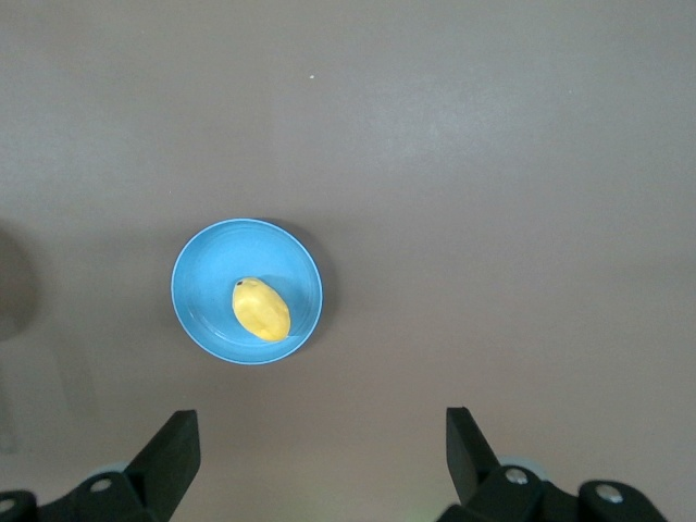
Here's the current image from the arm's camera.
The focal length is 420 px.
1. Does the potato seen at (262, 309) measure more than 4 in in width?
No.
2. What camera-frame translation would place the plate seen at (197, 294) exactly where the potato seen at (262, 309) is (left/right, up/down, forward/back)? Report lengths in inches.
Right by 3.9 in; down by 0.6 in; back by 2.0 in.
